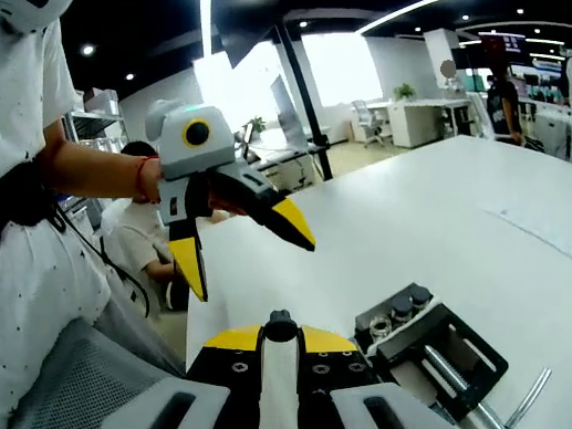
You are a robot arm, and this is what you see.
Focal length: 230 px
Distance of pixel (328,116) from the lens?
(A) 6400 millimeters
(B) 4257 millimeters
B
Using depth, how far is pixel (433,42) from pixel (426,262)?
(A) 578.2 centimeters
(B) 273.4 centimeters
A
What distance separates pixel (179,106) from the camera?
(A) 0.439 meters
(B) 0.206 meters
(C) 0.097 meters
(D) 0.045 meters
B
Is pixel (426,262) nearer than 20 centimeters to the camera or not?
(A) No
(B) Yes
A
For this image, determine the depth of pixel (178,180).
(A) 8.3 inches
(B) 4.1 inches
A
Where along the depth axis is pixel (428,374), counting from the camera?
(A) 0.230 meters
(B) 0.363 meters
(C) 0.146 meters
C
